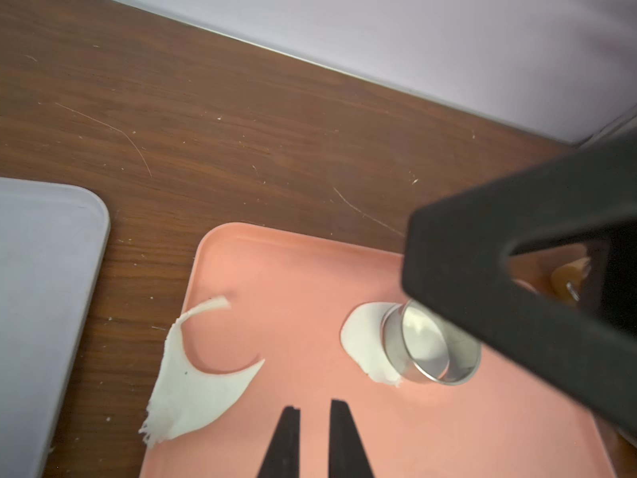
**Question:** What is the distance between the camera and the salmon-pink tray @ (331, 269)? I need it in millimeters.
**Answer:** 264 millimeters

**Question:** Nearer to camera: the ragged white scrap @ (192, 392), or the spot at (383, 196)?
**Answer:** the ragged white scrap @ (192, 392)

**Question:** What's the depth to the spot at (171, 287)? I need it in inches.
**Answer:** 8.2 inches

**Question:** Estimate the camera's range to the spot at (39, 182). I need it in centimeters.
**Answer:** 21.0 centimeters

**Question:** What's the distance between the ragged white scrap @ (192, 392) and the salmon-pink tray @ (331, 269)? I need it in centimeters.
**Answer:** 15.2 centimeters

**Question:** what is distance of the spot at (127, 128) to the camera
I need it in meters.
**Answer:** 0.272 meters

